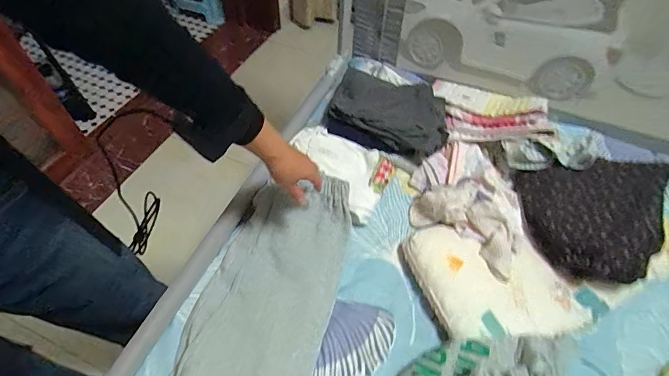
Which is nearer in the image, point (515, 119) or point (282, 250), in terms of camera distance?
point (282, 250)

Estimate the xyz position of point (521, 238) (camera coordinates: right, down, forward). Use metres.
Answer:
(0.349, 0.093, 0.689)

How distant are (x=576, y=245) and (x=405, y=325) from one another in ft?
1.080

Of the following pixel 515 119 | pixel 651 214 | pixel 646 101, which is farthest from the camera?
pixel 646 101

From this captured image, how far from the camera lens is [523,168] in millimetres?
749

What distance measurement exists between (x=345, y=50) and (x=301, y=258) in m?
0.550

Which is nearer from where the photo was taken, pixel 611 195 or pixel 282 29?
pixel 611 195

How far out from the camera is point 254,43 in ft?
6.388

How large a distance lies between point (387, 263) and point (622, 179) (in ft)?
1.480

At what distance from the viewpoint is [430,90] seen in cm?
79.3

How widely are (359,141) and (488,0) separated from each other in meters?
1.162

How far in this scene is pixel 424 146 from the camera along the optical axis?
2.424 ft

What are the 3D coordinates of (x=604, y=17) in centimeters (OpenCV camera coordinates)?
(114.2, -72.0, 155.2)

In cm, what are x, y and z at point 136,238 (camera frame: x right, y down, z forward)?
(-36.2, 9.2, 68.4)

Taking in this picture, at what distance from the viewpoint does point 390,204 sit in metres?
0.755

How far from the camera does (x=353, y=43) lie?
91.8 cm

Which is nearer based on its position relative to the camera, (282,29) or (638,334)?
(638,334)

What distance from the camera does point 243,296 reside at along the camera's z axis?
622mm

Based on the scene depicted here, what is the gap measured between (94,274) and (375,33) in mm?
761

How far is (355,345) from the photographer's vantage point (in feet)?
2.011

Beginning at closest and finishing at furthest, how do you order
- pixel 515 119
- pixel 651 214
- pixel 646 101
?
pixel 651 214 < pixel 515 119 < pixel 646 101

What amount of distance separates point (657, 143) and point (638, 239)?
0.394m

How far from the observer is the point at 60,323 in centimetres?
60.1
